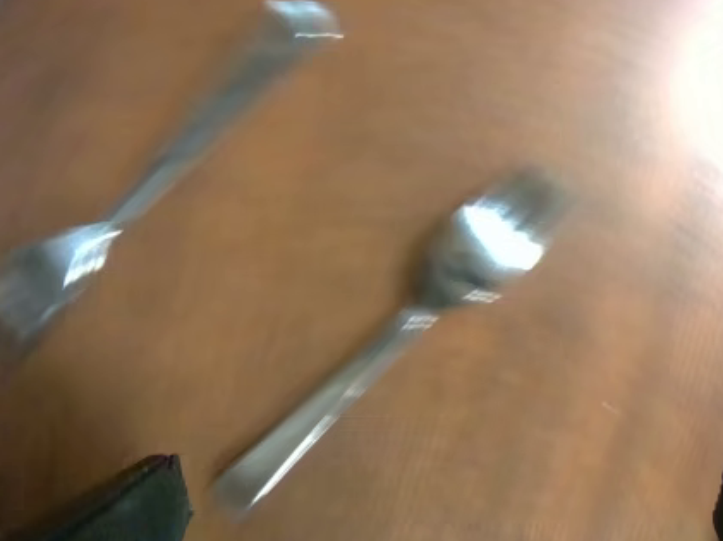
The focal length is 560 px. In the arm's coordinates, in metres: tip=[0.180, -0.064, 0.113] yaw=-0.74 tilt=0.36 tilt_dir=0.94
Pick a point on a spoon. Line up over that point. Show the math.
Spoon: pixel (490, 246)
Going straight down, the gripper lands at: (458, 346)
Offset right in the image ≈ 0.012 m
Offset up in the image ≈ 0.039 m
Image right, in the arm's axes = (cos(yaw), sin(yaw)) = (cos(-0.74), sin(-0.74)) = (0.738, -0.674)
Image up, in the arm's axes = (-sin(yaw), cos(yaw)) = (0.674, 0.738)
Move = offset right · image right + offset up · image up = 0.012 · (0.738, -0.674) + 0.039 · (0.674, 0.738) = (0.035, 0.021) m
Target = tip + move = (0.180, -0.064) + (0.035, 0.021) = (0.215, -0.043) m
Length of the move = √(0.035² + 0.021²) = 0.041 m
Already lined up (within 0.02 m)? 0.041 ≥ 0.02, so no
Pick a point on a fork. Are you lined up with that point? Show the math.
Fork: pixel (40, 280)
Going straight down, the gripper lands at: (458, 346)
Offset right in the image ≈ -0.172 m
Offset up in the image ≈ 0.023 m
Image right, in the arm's axes = (cos(yaw), sin(yaw)) = (cos(-0.74), sin(-0.74)) = (0.738, -0.674)
Image up, in the arm's axes = (-sin(yaw), cos(yaw)) = (0.674, 0.738)
Move = offset right · image right + offset up · image up = -0.172 · (0.738, -0.674) + 0.023 · (0.674, 0.738) = (-0.111, 0.133) m
Target = tip + move = (0.180, -0.064) + (-0.111, 0.133) = (0.069, 0.069) m
Length of the move = √((-0.111)² + 0.133²) = 0.173 m
Lined up (within 0.02 m)? 0.173 ≥ 0.02, so no
